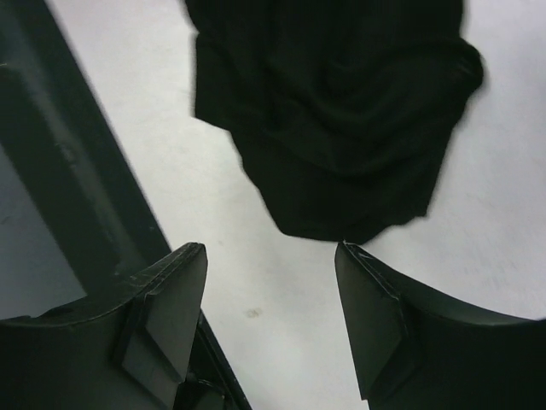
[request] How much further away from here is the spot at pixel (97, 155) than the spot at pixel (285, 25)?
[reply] 13 cm
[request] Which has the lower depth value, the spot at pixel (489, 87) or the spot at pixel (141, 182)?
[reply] The spot at pixel (489, 87)
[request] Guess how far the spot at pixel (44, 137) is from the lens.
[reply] 35 cm
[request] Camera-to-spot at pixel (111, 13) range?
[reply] 30 cm
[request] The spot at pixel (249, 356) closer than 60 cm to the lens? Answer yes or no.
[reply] Yes
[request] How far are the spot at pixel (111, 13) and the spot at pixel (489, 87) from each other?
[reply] 33 cm
